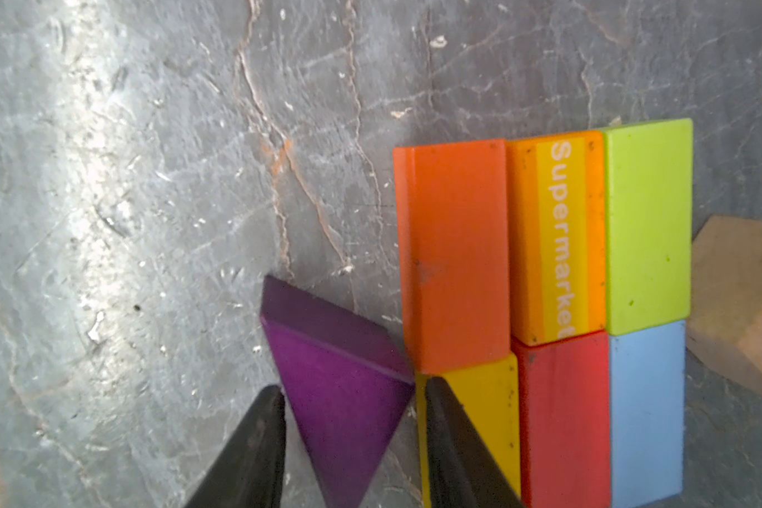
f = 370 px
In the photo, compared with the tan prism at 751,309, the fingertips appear lower.
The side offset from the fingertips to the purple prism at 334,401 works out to 0.4 centimetres to the left.
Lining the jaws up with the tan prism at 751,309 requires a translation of 11.7 centimetres to the right and 1.3 centimetres up.
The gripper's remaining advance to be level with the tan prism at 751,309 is 2.4 centimetres.
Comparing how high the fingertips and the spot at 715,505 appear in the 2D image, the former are higher.
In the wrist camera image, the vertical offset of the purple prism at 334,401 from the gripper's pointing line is 1.2 centimetres up.
